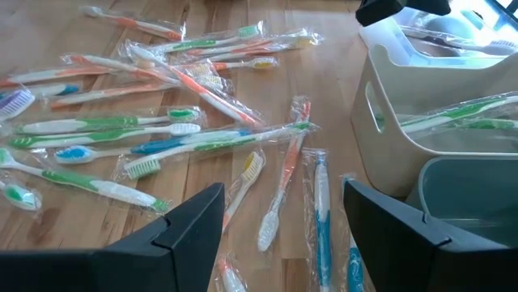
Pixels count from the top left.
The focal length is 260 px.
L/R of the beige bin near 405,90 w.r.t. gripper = Right
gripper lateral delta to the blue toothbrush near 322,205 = Right 4 centimeters
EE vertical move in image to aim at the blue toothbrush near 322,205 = Down
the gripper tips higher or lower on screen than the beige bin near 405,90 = Lower
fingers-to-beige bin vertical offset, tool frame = Up 1 centimeter
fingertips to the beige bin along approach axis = 21 centimeters
